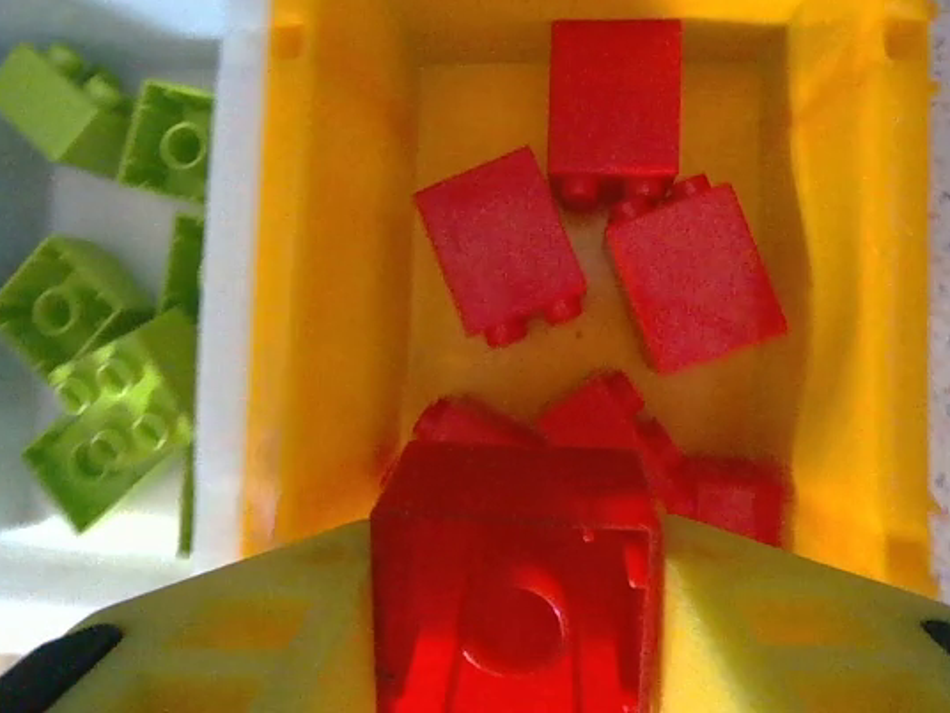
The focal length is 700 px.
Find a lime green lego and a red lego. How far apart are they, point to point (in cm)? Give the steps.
Lime green lego: at (66, 105), depth ~ 18.8 cm
Red lego: at (507, 259), depth ~ 17.0 cm
Offset across the image ~ 12.8 cm
Depth offset = 18.8 - 17.0 = 1.8 cm
Straight-line distance = sqrt(offset across the image**2 + depth offset**2) = sqrt(12.8**2 + 1.8**2) = 12.9 cm
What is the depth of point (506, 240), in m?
0.170
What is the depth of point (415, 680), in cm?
7.8
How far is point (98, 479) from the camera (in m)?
0.202
